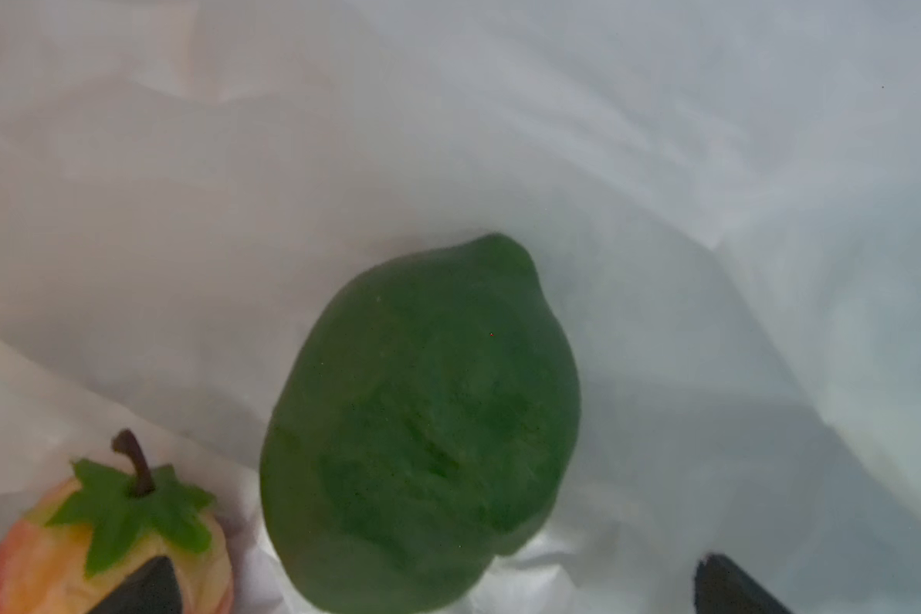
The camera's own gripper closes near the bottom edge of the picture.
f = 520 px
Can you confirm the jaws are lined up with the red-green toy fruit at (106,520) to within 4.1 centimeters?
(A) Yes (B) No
B

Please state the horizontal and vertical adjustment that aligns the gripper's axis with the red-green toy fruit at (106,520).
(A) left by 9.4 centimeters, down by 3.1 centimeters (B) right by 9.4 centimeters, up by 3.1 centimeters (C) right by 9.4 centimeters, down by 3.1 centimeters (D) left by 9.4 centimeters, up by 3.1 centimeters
A

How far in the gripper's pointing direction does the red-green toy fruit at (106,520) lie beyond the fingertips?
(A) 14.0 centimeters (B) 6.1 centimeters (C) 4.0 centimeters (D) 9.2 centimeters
C

